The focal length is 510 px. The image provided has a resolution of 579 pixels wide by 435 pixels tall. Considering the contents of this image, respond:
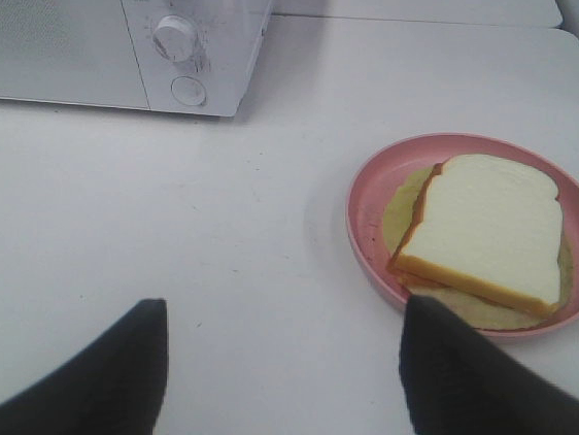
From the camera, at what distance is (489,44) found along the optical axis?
654mm

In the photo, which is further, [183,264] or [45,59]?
[45,59]

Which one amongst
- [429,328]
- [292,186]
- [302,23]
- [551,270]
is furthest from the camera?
[302,23]

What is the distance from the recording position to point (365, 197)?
18.51 inches

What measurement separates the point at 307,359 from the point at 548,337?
18.1 centimetres

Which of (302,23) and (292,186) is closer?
(292,186)

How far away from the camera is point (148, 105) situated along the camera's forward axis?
1.778 ft

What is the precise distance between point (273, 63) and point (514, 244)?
0.374 metres

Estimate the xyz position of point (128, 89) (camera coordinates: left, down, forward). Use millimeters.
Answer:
(167, -133, 529)

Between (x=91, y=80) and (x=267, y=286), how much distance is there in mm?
291

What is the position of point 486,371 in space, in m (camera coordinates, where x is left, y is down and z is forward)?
(-0.032, 0.025, 0.086)

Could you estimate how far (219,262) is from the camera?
1.443 ft

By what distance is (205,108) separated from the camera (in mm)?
533

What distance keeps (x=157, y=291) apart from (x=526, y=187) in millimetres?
311

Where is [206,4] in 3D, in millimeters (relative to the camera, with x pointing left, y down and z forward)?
(72, -185, 443)

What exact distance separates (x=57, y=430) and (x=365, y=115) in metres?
0.528

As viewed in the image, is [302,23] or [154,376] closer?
[154,376]

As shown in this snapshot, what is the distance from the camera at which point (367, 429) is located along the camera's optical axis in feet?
1.154

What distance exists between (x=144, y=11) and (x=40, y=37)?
0.118 meters

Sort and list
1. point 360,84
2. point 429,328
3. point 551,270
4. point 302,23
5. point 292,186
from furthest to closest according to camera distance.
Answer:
point 302,23 > point 360,84 > point 292,186 > point 551,270 > point 429,328

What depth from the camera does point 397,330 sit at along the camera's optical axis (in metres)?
0.398

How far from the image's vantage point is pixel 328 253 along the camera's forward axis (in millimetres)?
445

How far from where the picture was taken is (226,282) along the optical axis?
1.399 feet
